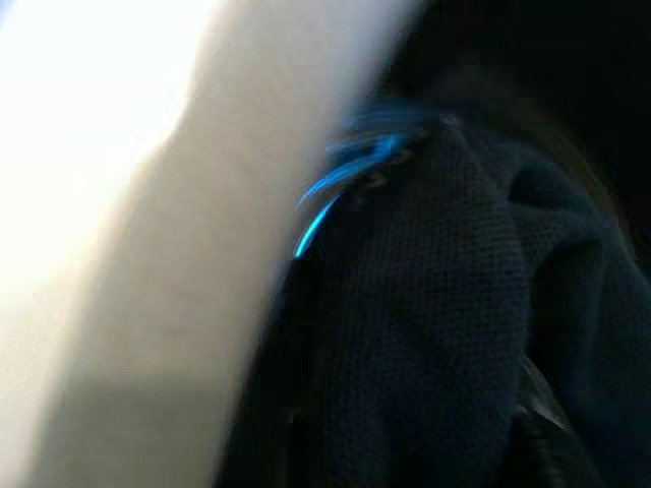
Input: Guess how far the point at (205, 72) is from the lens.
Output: Approximately 9.0cm.
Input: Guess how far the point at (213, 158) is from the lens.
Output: Approximately 8.3cm.
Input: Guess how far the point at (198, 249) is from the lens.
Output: Approximately 7.8cm.
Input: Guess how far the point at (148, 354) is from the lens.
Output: Approximately 7.5cm.
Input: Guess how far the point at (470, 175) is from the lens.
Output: Approximately 6.3cm.
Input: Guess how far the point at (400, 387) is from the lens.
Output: Approximately 6.0cm.
